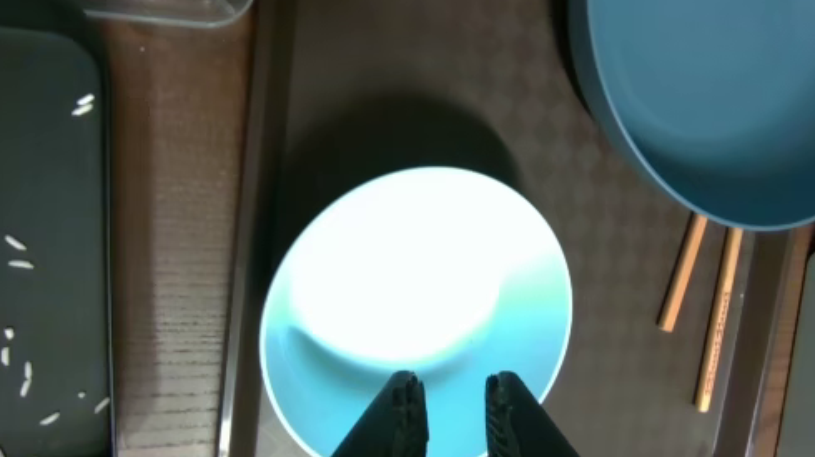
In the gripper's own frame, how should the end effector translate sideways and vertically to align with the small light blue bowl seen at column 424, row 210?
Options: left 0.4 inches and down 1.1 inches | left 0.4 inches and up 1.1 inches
left 0.4 inches and down 1.1 inches
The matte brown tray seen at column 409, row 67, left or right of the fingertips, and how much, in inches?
Left 0.7 inches.
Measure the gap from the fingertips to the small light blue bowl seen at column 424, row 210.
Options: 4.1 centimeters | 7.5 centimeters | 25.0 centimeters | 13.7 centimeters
13.7 centimeters
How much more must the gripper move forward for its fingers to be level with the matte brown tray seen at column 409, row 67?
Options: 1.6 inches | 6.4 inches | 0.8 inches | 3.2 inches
6.4 inches
